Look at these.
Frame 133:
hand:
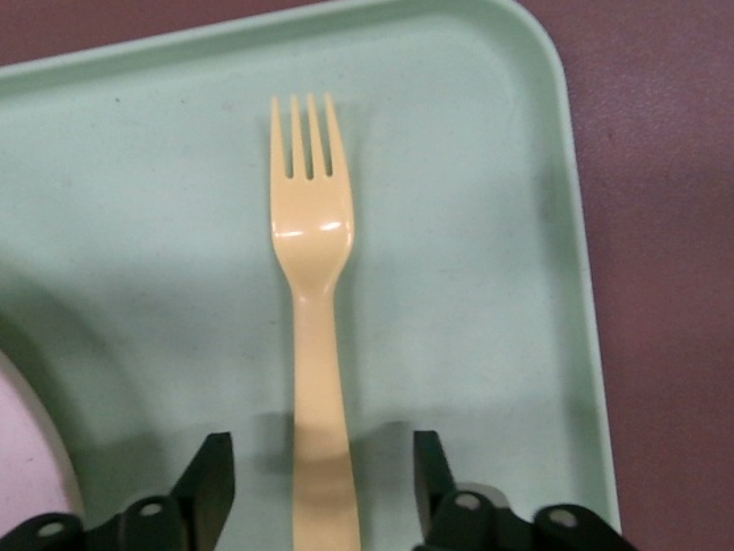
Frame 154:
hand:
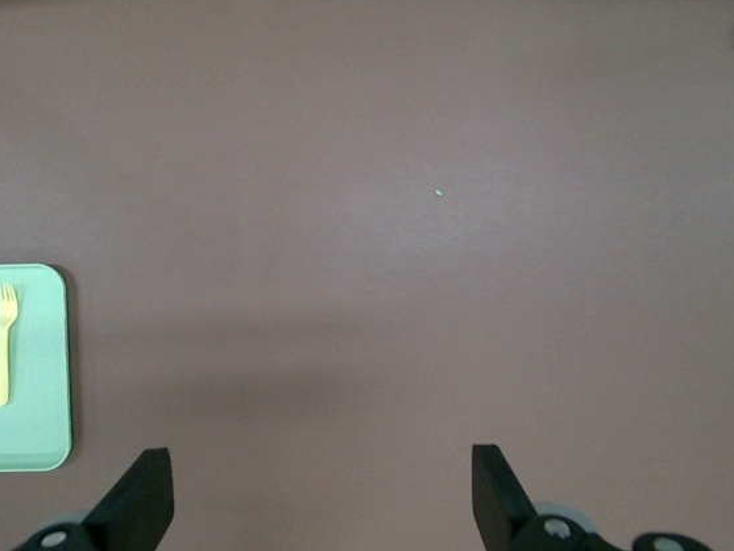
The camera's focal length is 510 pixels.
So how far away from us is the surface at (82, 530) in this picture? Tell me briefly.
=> It's roughly 0.105 m from the lens.
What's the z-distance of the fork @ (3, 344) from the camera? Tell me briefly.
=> The camera is 0.641 m from the fork @ (3, 344).
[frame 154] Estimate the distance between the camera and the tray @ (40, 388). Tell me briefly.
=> 0.646 m.
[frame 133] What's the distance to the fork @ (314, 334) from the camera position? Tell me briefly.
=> Roughly 0.155 m from the viewpoint.
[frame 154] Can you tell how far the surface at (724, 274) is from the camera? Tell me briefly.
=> Estimated at 0.646 m.
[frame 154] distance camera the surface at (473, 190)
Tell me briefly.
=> That's 0.641 m.
